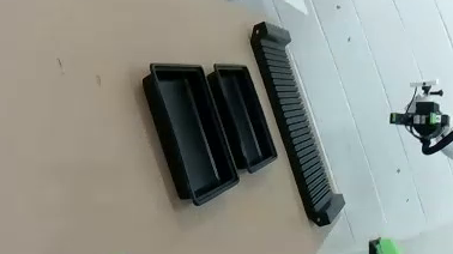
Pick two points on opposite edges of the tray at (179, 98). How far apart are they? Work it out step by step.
Physical size ≈ 19.1 cm
Edges: (168, 65), (212, 198)
Size in pixels = sqrt((212 - 168)^2 + (198 - 65)^2) = 140 px
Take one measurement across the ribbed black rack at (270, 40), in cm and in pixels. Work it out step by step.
Physical size ≈ 47.2 cm
Edges: (264, 23), (330, 222)
Size in pixels = sqrt((330 - 264)^2 + (222 - 23)^2) = 210 px
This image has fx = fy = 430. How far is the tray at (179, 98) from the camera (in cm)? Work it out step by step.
Distance = focal length * physical size / size in pixels = 430 * 19.1 / 140 = 58.7 cm
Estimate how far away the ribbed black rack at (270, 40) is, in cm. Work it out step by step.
Distance = focal length * physical size / size in pixels = 430 * 47.2 / 210 = 96.6 cm
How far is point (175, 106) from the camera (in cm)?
60.5
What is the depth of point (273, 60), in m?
1.007
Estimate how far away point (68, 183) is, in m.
0.389
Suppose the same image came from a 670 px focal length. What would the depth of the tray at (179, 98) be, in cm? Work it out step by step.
Distance = focal length * physical size / size in pixels = 670 * 19.1 / 140 = 91.4 cm
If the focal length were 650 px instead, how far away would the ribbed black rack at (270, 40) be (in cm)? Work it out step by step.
Distance = focal length * physical size / size in pixels = 650 * 47.2 / 210 = 146.1 cm
